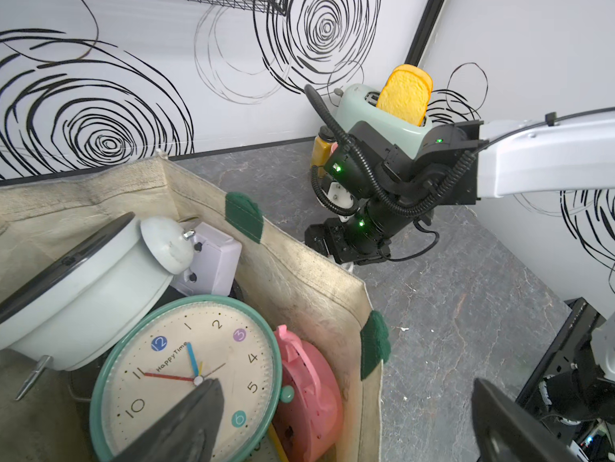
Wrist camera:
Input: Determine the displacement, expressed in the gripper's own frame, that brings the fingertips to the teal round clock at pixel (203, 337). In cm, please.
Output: 11.7 cm left / 8.1 cm down / 9.9 cm forward.
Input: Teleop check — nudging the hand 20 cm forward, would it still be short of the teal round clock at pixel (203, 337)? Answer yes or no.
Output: No.
